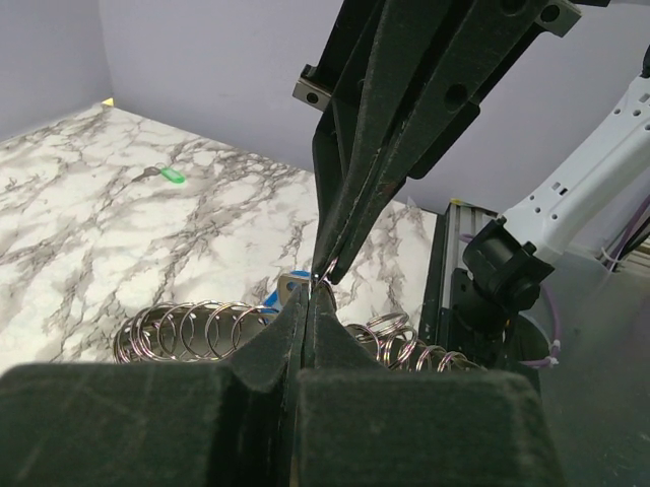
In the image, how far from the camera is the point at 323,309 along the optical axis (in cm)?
11.9

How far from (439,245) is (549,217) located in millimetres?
262

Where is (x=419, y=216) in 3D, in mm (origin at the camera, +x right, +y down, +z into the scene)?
(166, -57, 718)

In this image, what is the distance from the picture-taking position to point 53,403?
0.032m

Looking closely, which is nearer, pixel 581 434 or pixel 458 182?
pixel 581 434

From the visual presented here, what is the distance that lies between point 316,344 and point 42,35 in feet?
2.700

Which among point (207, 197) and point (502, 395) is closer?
point (502, 395)

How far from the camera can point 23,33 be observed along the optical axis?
62.3 centimetres

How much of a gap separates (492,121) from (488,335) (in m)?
0.374

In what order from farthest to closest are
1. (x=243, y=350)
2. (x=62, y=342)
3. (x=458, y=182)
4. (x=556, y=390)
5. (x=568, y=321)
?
(x=458, y=182) > (x=568, y=321) > (x=556, y=390) > (x=62, y=342) > (x=243, y=350)

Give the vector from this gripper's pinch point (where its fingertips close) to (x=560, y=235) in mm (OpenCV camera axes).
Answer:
(247, -32, 260)

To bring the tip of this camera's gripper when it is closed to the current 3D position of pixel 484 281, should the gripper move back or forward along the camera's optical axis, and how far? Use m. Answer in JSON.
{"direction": "forward", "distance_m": 0.302}

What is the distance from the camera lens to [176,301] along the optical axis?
1.531ft

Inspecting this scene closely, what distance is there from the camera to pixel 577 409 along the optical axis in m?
0.462

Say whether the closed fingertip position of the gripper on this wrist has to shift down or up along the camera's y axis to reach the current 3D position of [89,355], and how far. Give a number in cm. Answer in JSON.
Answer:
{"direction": "down", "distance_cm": 8.9}

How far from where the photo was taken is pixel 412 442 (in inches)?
1.18

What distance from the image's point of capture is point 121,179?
0.625 metres

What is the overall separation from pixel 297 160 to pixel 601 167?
1.804ft

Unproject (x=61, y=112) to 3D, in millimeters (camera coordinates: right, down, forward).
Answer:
(-501, -257, 740)

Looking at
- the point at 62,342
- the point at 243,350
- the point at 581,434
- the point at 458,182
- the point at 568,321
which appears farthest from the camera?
the point at 458,182

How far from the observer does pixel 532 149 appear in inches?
26.72

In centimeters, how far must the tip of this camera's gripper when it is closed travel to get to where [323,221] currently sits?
3.3

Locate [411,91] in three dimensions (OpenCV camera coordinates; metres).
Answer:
(0.030, -0.056, 0.142)

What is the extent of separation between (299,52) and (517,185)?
0.458 m

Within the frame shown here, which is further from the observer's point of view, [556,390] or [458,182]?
[458,182]

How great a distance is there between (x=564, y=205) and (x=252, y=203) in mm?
438

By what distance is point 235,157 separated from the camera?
0.745m
